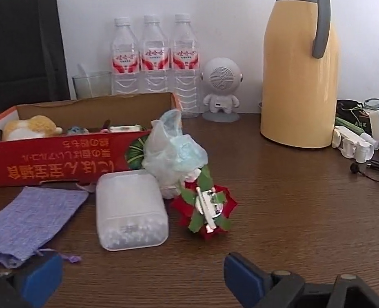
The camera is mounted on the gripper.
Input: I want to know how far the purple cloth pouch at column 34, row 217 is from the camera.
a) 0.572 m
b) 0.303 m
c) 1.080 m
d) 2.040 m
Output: b
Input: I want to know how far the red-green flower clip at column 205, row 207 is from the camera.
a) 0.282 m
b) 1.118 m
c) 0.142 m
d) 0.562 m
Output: a
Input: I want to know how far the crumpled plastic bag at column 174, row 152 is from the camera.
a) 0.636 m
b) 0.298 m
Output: b
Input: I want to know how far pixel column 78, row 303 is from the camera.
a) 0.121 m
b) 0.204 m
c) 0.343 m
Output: b
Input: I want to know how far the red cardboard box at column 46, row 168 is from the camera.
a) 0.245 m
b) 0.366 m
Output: b
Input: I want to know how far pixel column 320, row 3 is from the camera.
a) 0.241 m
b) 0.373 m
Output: b
